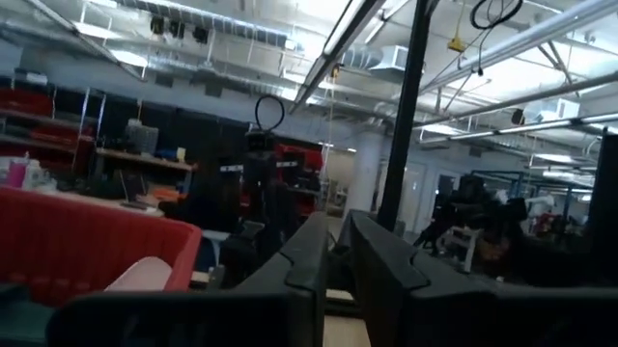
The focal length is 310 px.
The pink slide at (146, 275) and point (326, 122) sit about 503 centimeters from each other.
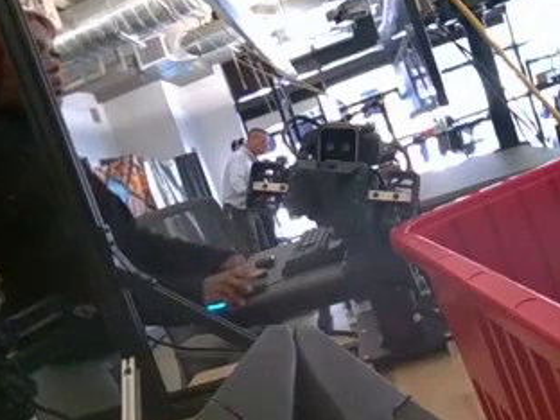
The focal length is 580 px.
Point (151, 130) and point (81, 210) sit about 507 centimeters from each other.
